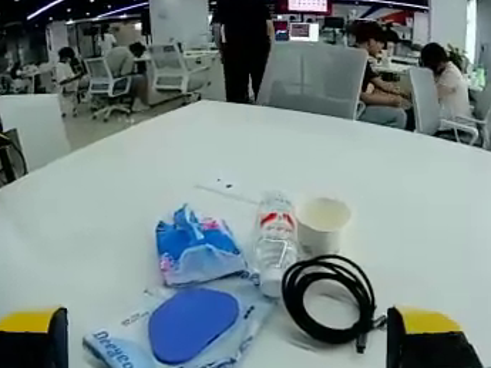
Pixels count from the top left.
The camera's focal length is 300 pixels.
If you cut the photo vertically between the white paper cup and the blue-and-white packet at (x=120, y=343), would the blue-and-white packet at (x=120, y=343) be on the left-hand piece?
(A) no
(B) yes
B
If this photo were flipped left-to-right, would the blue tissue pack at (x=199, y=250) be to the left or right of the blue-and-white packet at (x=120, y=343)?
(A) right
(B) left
B
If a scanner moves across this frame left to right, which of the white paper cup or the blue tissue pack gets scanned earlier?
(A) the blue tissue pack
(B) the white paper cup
A
